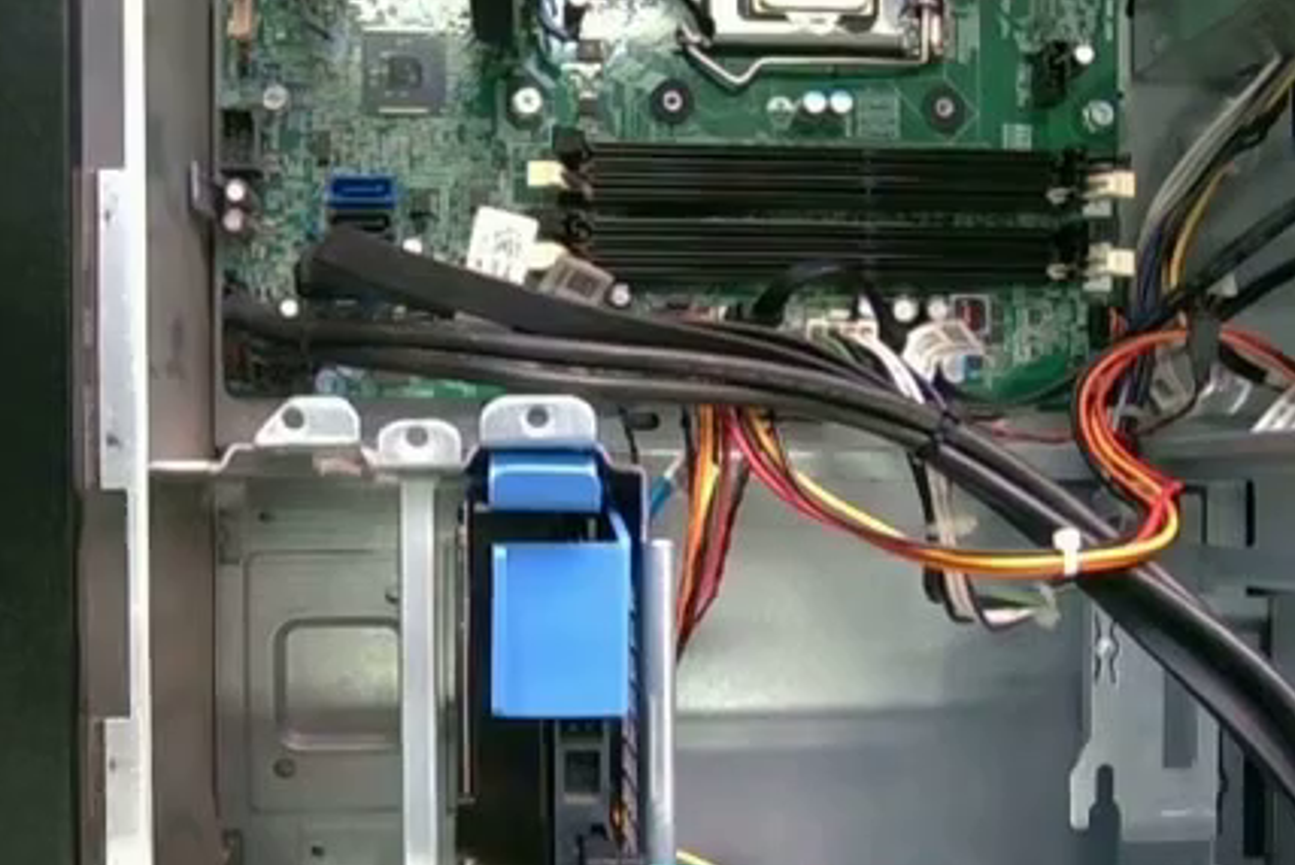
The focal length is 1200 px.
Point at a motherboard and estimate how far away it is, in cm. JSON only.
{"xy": [708, 44], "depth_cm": 31.9}
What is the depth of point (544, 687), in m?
0.180
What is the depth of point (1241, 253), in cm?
31.7
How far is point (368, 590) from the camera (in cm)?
33.2
